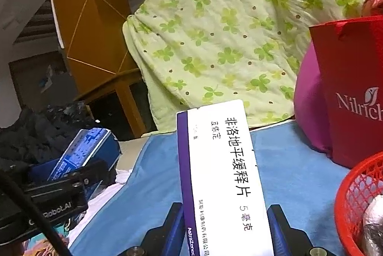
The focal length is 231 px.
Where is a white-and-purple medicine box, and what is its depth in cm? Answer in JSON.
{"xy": [227, 205], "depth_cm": 10.6}
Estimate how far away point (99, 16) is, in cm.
103.6
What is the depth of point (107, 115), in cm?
128.3
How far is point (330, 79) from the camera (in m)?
0.41
